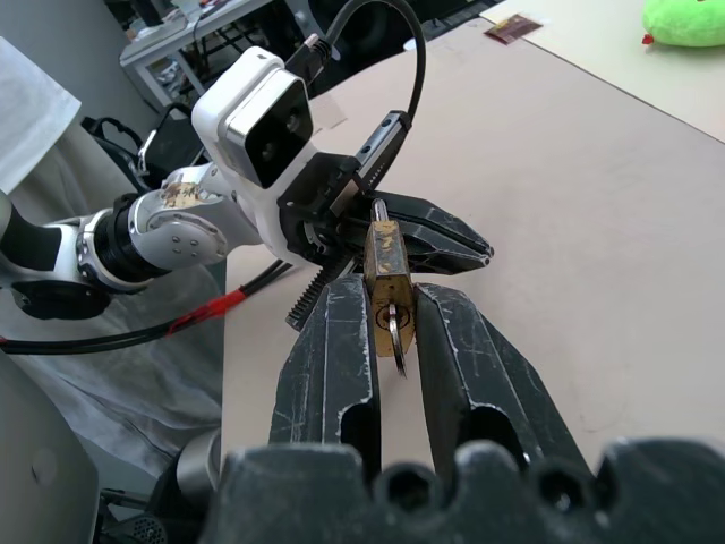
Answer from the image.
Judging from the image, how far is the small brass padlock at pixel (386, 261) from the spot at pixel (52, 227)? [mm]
Around 313 millimetres.
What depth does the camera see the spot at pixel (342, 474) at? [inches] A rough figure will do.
The spot at pixel (342, 474) sits about 2 inches away.
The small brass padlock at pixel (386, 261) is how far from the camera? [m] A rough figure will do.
The camera is 0.10 metres from the small brass padlock at pixel (386, 261).
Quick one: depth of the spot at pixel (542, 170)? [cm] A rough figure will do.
Close to 34 centimetres.
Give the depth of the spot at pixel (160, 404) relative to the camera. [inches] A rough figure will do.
30 inches.
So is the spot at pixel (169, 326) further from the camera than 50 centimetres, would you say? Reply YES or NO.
NO
